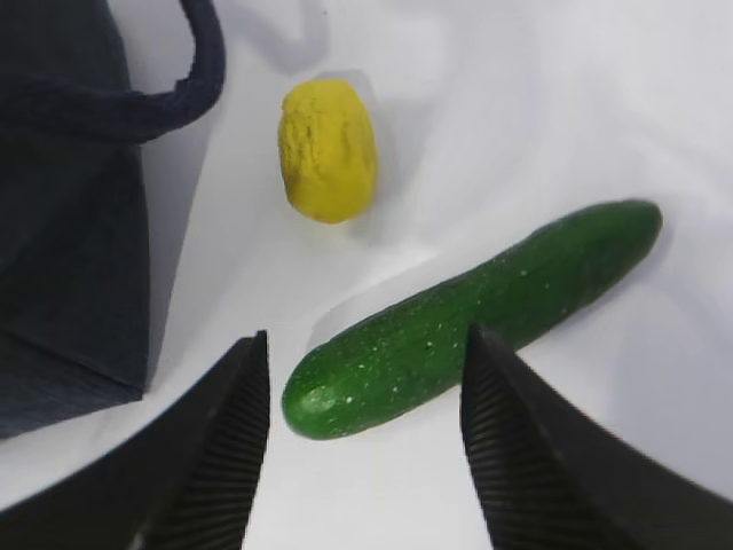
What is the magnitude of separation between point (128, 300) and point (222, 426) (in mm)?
178

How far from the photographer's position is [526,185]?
0.887 ft

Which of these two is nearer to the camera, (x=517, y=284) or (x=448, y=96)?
(x=517, y=284)

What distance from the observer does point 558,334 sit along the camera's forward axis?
0.244 metres

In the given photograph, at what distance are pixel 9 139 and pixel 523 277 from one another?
0.594 ft

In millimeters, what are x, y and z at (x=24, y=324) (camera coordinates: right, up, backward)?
(-120, -25, -198)

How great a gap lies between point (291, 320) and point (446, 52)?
0.163 metres

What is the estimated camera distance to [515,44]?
0.975ft

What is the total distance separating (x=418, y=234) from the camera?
0.882 ft

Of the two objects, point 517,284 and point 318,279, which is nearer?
point 517,284

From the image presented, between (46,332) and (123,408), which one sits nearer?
(46,332)

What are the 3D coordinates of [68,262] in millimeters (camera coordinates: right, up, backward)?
(-112, -3, -212)

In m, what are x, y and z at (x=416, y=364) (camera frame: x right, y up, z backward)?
(0.018, -0.042, -0.211)

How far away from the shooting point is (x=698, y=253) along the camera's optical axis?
0.250m

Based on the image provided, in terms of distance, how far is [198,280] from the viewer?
0.275 m

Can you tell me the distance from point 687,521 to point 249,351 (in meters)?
0.073

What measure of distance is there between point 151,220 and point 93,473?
0.767 ft

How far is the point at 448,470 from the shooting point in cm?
23.2

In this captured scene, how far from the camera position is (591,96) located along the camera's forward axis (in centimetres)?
28.2

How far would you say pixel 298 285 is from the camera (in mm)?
267

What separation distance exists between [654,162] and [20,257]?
0.266 metres
